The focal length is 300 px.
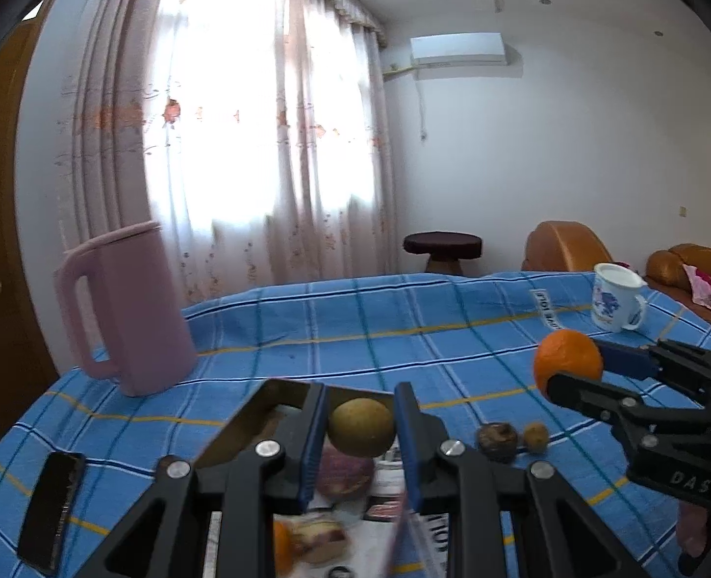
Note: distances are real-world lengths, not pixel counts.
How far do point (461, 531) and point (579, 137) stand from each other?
279.9 cm

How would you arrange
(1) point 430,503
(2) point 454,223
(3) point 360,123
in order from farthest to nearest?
(2) point 454,223, (3) point 360,123, (1) point 430,503

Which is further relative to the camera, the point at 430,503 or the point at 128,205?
the point at 128,205

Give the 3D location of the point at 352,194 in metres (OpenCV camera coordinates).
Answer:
(-0.021, -0.678, 2.077)

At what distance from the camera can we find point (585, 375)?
11.9 cm

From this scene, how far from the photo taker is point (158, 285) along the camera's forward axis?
0.323 metres

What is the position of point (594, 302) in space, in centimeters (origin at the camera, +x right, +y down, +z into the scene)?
(41.7, 1.3, 40.3)

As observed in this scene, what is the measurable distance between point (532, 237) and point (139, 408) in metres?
2.105

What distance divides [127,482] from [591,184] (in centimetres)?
289.6

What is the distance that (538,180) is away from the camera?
2.015m

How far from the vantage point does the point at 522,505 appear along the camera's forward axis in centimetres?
5.5

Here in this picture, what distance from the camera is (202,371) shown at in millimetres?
364

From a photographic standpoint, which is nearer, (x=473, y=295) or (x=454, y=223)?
(x=473, y=295)

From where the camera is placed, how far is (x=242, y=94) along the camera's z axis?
104.9 centimetres

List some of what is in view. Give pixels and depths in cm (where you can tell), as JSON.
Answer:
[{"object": "yellow-green round fruit", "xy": [362, 425], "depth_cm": 10.2}, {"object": "black phone", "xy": [52, 511]}, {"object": "orange sofa", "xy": [566, 246], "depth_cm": 116.6}, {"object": "pink kettle", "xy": [128, 308], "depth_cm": 28.9}, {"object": "shallow tray", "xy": [290, 389], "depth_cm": 26.8}, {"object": "white mug", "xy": [614, 297], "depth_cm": 35.0}]

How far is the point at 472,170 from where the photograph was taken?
2.256m

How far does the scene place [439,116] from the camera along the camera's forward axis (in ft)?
7.288

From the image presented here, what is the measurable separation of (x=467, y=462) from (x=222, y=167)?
1273mm
